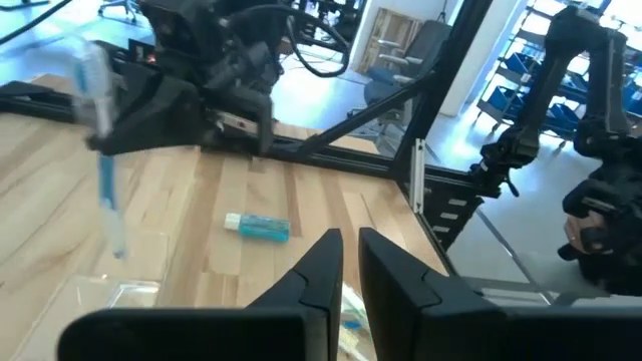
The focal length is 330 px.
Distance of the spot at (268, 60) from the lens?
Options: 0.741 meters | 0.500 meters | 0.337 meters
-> 0.337 meters
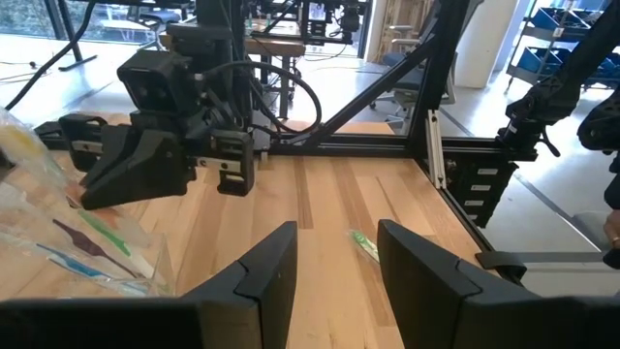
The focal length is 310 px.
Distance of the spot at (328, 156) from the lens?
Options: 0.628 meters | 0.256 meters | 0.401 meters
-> 0.628 meters
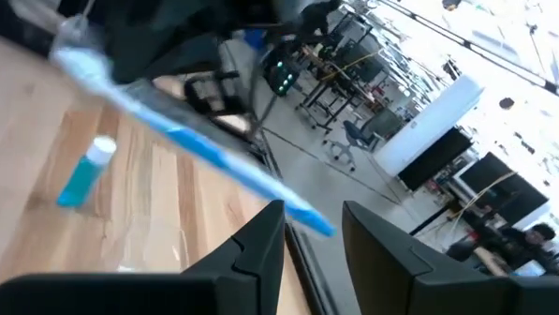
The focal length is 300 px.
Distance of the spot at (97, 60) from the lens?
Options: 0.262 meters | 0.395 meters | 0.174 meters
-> 0.174 meters
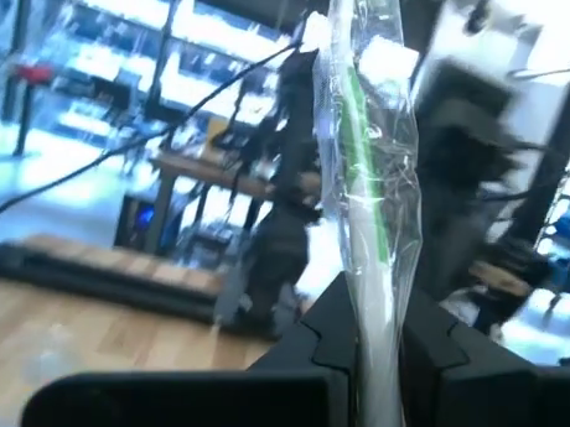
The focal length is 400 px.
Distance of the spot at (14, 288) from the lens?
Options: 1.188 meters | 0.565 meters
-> 0.565 meters
